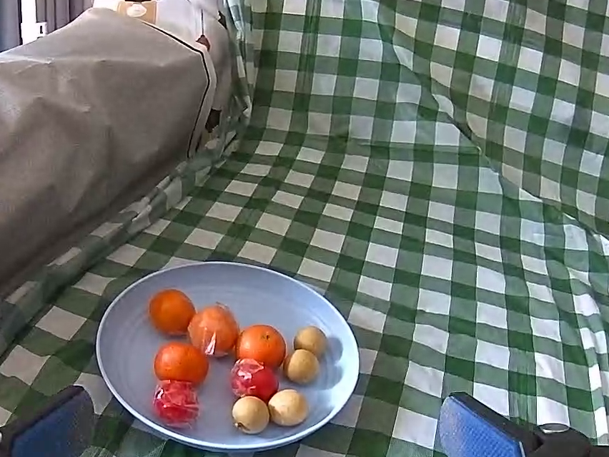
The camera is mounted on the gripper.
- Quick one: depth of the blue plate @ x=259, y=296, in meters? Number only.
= 0.46
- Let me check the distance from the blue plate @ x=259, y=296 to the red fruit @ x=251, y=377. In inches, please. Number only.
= 4
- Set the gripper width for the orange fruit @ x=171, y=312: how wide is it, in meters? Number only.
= 0.03
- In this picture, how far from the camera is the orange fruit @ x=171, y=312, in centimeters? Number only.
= 41
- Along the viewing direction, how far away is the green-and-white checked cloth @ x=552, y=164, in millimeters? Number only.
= 654
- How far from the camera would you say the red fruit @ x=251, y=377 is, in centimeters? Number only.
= 36
